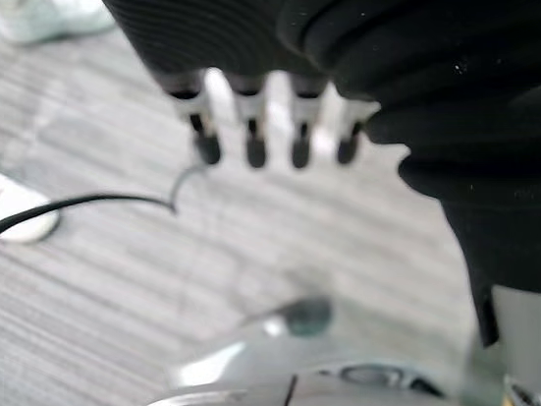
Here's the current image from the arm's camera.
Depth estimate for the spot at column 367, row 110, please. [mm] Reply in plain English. Around 165 millimetres.
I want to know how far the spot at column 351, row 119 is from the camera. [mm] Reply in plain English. 174 millimetres, roughly.
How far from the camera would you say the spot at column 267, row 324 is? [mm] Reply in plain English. Roughly 497 millimetres from the viewpoint.
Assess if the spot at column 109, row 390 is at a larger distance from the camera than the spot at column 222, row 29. Yes
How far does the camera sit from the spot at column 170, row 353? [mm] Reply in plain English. Depth: 463 millimetres.
